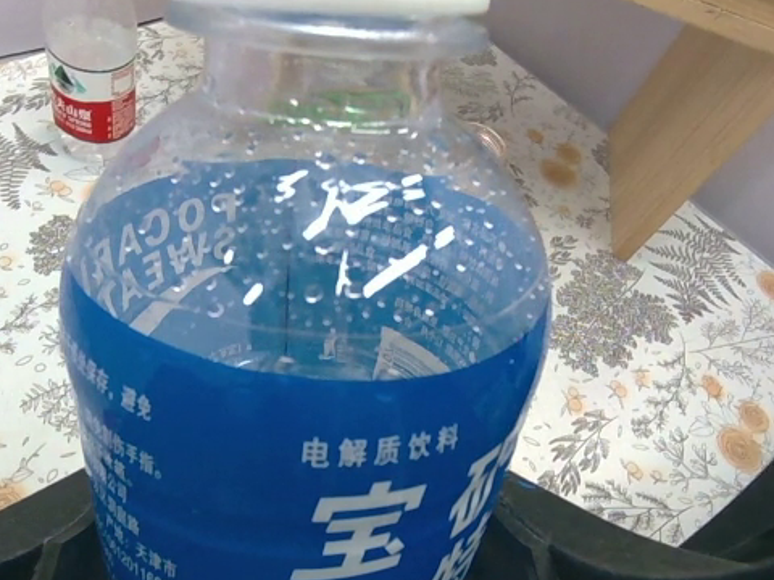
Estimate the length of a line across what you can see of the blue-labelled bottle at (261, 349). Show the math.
Real size ≈ 5.5 cm
Endpoints: (63, 349), (545, 349)
Size in the image = 545 − 63 = 482 px
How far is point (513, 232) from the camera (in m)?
0.075
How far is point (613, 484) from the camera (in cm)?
45.2
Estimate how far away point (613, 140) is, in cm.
66.8
